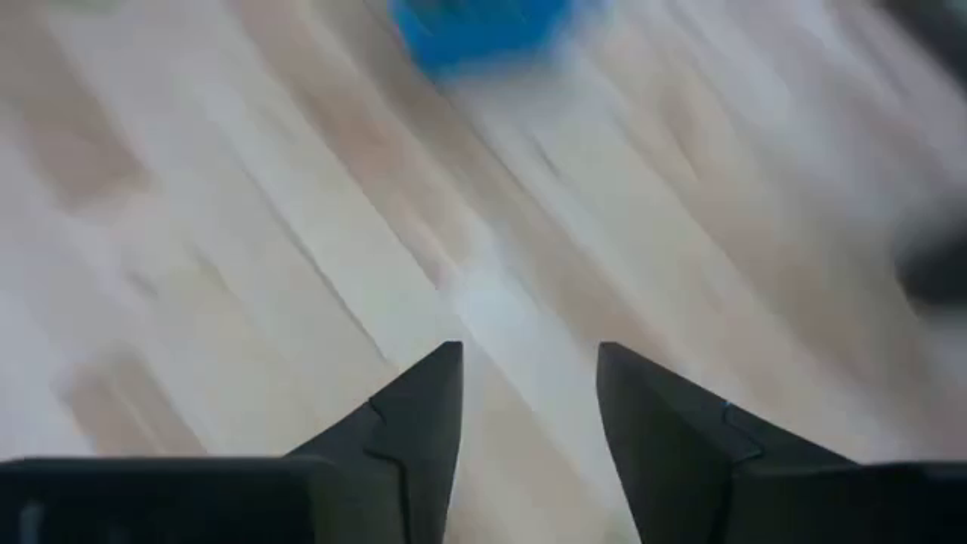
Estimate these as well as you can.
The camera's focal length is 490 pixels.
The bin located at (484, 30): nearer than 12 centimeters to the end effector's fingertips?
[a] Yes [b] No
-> b
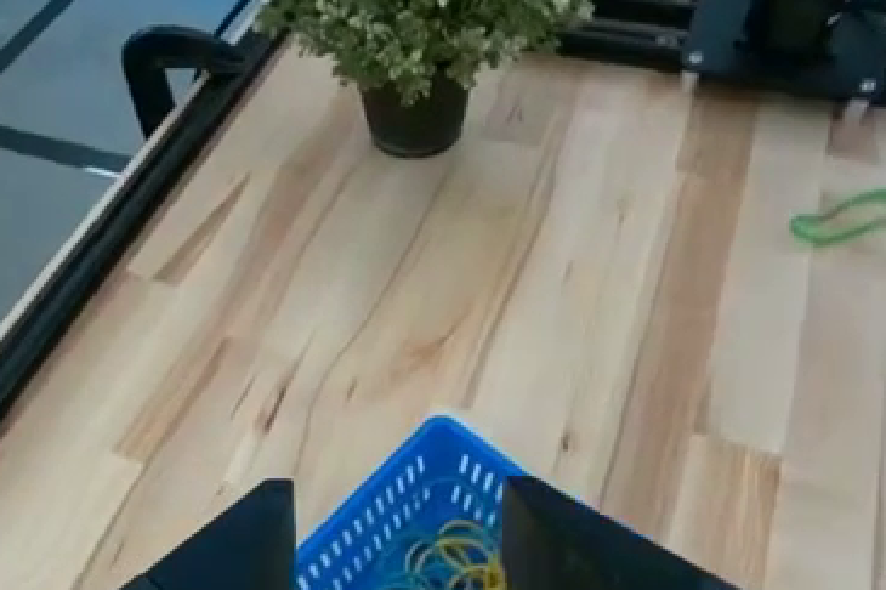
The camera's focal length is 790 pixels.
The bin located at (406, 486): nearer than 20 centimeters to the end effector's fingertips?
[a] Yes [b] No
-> b
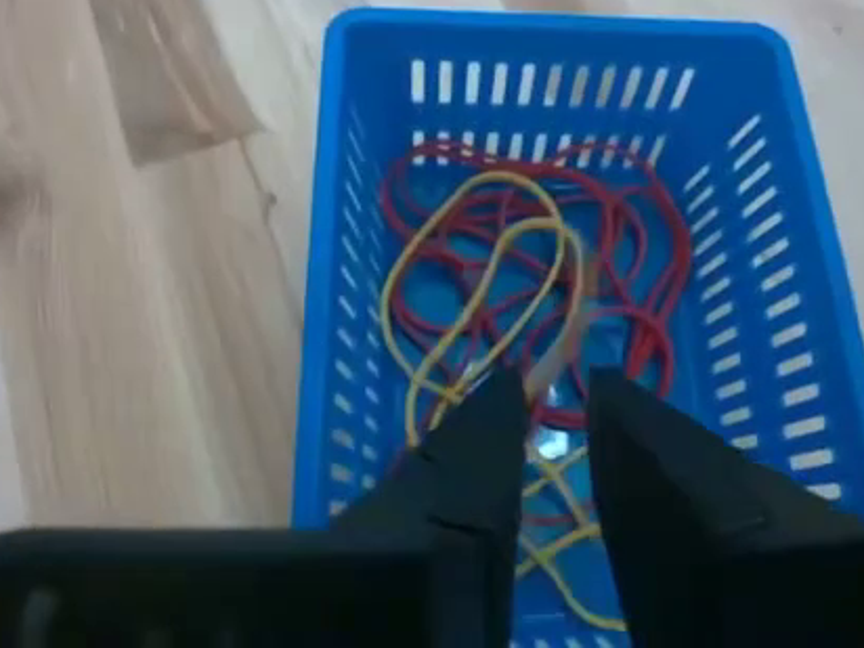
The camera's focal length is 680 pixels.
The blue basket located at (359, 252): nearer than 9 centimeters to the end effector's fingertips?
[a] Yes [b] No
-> a
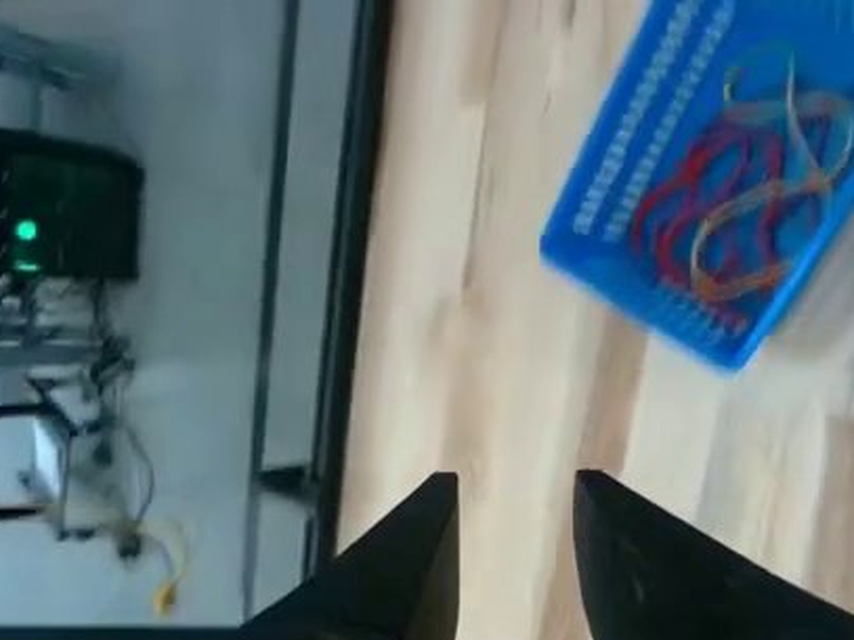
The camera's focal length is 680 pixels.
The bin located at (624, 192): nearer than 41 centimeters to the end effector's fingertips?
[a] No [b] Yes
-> b
